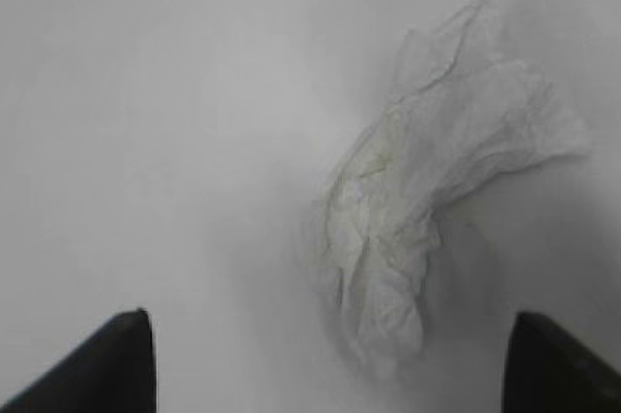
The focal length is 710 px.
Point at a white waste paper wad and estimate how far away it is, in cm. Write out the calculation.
Position in the image: (468, 117)
Endpoints: (324, 300), (522, 62)
Size in pixels = √((522 - 324)² + (300 - 62)²) = 310 px
Real size ≈ 10.8 cm
Depth = focal length · real size / size in pixels = 710 · 10.8 / 310 = 24.7 cm
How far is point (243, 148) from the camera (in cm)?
26.3
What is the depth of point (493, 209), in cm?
25.4
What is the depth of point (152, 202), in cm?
26.7
